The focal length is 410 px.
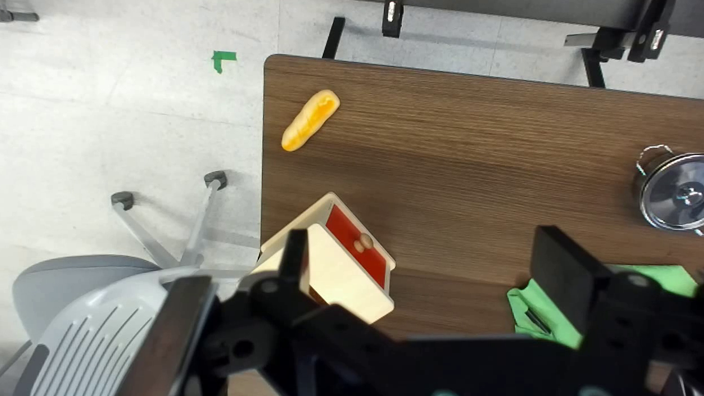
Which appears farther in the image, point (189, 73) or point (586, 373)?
point (189, 73)

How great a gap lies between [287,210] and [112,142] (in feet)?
3.487

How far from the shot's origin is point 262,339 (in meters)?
0.111

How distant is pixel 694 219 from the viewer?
19.58 inches

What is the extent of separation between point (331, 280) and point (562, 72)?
36.97 inches

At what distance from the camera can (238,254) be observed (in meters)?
1.487

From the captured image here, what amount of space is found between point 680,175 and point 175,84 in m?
1.260

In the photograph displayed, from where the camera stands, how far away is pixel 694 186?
0.488 meters

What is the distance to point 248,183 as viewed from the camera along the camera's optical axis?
4.503 feet

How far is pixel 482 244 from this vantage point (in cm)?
58.3

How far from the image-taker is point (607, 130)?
1.653 ft

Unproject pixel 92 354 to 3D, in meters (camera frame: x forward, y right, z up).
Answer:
(0.826, -0.515, -0.312)

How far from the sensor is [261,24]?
117.1 centimetres

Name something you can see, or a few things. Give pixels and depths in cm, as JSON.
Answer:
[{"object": "table", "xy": [471, 146], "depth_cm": 53.8}, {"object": "lid", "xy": [669, 201], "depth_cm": 50.0}]

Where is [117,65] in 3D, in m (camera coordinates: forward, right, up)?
(1.280, -0.721, 0.408)

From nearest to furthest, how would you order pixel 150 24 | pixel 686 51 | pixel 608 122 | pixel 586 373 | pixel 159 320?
pixel 586 373, pixel 159 320, pixel 608 122, pixel 686 51, pixel 150 24

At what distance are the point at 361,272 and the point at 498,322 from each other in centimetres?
26.6

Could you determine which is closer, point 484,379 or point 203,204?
point 484,379
